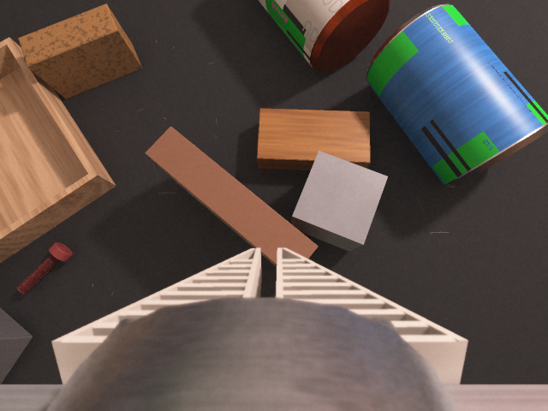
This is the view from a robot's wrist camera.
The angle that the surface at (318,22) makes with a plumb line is 40°.
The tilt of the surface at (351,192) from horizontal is 0°.
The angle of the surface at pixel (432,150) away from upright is 7°.
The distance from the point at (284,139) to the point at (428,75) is 106mm.
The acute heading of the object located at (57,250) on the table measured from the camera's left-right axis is 48°.
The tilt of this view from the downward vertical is 13°.
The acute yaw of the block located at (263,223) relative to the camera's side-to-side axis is 40°.
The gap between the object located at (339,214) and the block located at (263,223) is 7mm.
